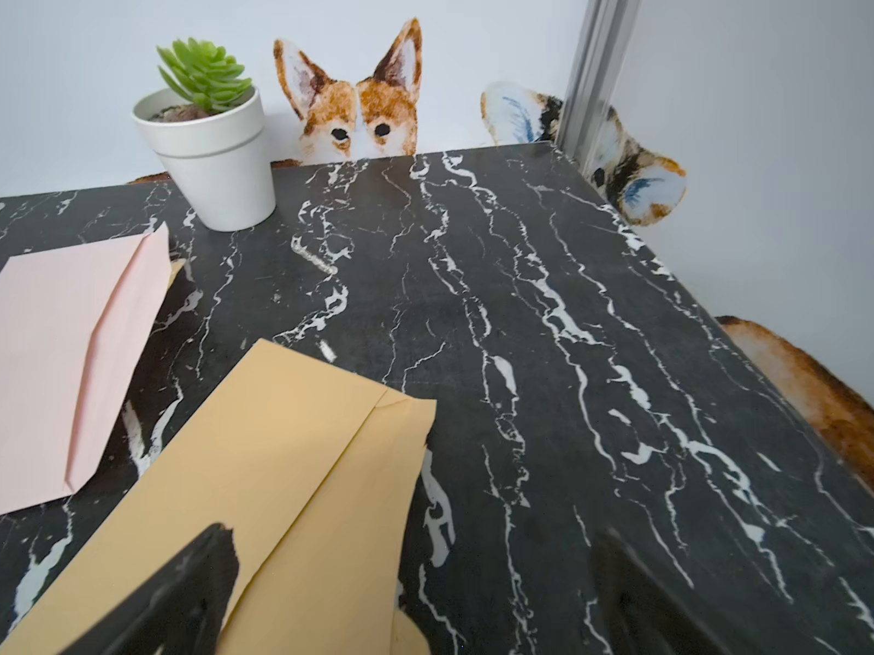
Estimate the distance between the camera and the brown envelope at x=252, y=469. 187 millimetres
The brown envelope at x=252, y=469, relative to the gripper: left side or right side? Left
